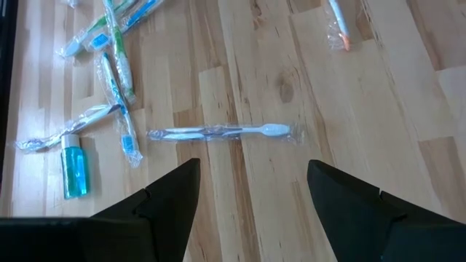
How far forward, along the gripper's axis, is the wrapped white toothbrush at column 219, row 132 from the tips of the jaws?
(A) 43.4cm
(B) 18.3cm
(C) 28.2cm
B
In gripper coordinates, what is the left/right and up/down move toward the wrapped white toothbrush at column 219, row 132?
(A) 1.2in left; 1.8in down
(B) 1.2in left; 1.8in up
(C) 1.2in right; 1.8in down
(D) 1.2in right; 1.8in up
A
